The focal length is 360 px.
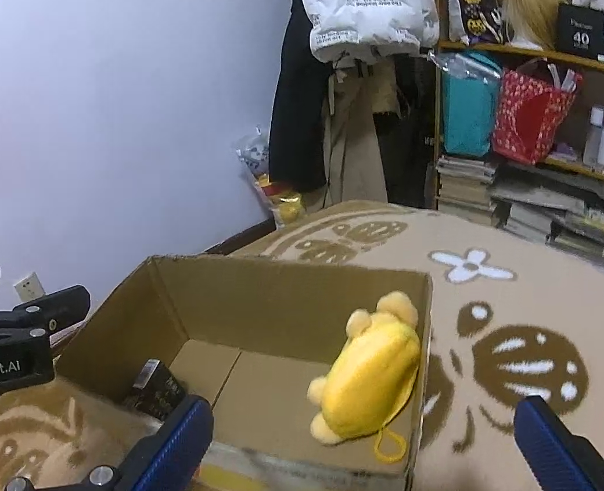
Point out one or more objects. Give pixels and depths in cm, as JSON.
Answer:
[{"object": "open cardboard box", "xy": [202, 293], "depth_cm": 31.1}, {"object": "blanket", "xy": [597, 375], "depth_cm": 23.3}, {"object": "barcode label", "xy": [149, 371], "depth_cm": 26.5}, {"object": "yellow plush toy", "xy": [373, 368], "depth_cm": 20.8}]

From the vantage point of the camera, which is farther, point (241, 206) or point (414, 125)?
point (241, 206)

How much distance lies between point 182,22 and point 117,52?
237mm

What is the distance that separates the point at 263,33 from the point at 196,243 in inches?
32.11

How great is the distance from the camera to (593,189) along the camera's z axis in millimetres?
809

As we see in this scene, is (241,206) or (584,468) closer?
(584,468)

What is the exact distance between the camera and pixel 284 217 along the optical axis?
1.299 meters

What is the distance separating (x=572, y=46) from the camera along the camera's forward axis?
66.6 cm

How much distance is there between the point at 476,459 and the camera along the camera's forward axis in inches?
8.12

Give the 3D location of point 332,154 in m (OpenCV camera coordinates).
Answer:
(0.095, -0.305, 1.178)

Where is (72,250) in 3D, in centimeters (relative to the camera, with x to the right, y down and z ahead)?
(-74.4, -1.2, 98.3)

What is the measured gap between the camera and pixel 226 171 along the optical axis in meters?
1.283

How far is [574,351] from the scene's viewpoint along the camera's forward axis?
0.265 meters

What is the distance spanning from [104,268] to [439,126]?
3.866ft

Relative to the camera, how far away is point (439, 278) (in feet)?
1.325

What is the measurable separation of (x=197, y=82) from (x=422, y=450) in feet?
3.976

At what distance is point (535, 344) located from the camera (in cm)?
28.4

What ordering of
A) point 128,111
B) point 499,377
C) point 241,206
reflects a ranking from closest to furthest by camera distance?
point 499,377
point 128,111
point 241,206
